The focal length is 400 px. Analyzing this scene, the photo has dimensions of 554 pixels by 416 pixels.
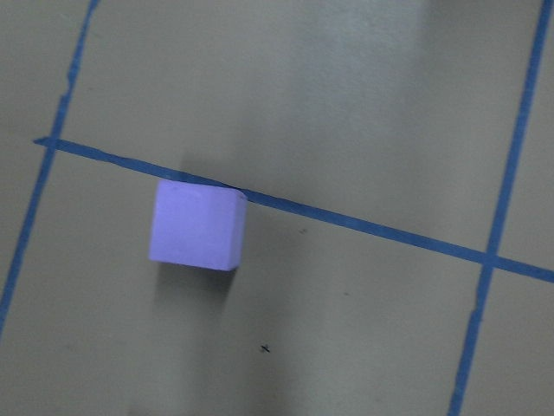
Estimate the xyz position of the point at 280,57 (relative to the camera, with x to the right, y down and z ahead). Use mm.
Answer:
(3, -135, 362)

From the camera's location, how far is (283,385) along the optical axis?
345 millimetres

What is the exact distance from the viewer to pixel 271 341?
347mm

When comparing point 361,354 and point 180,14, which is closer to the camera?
point 361,354

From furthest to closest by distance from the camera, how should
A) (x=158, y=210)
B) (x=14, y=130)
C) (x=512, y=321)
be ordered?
(x=14, y=130) > (x=512, y=321) > (x=158, y=210)

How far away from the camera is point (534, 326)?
33.9cm

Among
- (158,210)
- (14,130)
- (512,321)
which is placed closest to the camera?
(158,210)

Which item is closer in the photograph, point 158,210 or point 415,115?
point 158,210

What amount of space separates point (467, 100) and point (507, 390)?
0.250m

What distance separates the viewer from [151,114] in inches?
14.33

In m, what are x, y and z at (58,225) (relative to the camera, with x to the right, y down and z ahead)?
(-0.199, 0.017, 0.361)

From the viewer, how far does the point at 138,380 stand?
1.148ft

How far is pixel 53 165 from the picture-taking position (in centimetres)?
36.5

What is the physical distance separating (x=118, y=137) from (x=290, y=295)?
0.210 meters

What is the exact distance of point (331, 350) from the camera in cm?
34.5

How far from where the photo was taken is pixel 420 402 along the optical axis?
13.35 inches

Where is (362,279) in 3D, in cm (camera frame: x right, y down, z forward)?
(7.3, 6.3, 34.7)

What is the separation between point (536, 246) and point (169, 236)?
30.6 cm

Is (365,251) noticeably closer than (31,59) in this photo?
Yes

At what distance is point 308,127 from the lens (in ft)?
1.173

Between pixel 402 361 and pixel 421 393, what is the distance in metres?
0.031

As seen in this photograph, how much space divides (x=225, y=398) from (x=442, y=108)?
1.037 ft

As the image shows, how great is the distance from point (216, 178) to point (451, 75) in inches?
8.95
